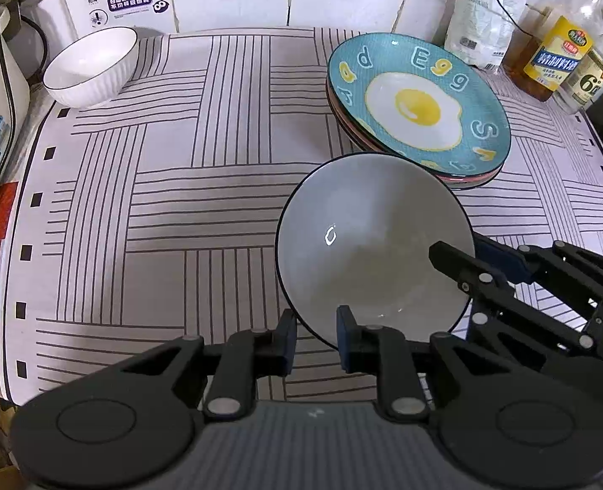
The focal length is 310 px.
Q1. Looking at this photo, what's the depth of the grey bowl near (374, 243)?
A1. 182 mm

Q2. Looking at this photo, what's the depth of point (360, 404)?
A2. 61 mm

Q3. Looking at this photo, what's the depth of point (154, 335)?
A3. 219 mm

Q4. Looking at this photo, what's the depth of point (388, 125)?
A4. 276 mm

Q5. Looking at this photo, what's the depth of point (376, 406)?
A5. 61 mm

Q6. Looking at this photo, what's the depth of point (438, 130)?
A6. 281 mm

